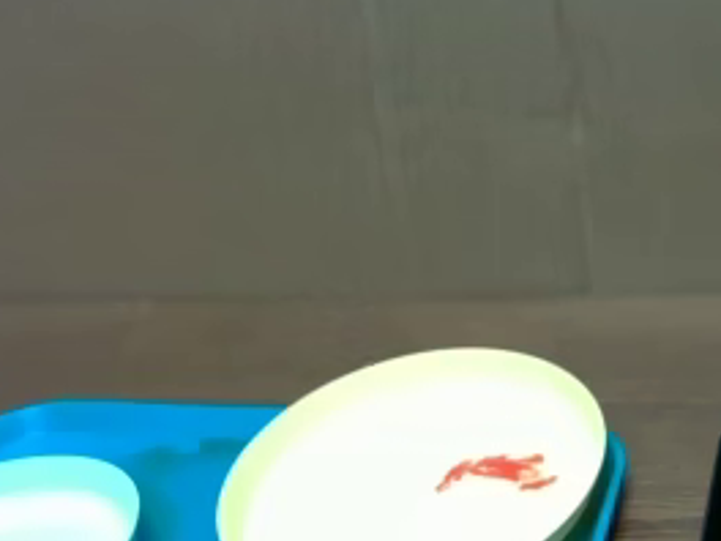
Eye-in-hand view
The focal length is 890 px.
How far does the camera sit from the spot at pixel x=492, y=372? A rough figure will do. Tell me briefly.
Answer: 480 millimeters or so.
between the spot at pixel x=361, y=340 and the spot at pixel x=588, y=484 which is further from camera
Answer in a sentence.
Answer: The spot at pixel x=361, y=340 is deeper.
Taking the spot at pixel x=686, y=457 as the closer one, how much farther is the spot at pixel x=77, y=334? A rough figure will do. Tell me briefly.
Answer: About 356 millimeters further away.
For this image, is the spot at pixel x=77, y=528 less than 690 millimeters away from the camera?
Answer: yes
